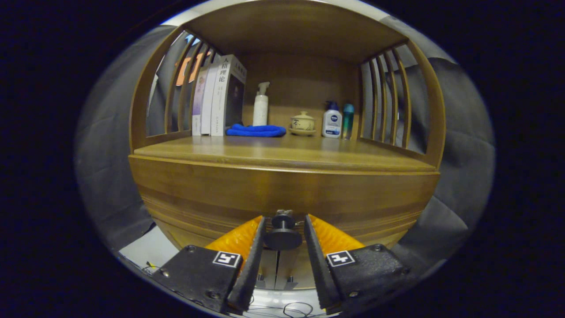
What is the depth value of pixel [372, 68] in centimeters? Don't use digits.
thirty centimetres
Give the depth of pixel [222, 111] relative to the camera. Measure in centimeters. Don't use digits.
thirty centimetres
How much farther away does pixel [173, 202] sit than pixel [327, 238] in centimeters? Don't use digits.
four centimetres
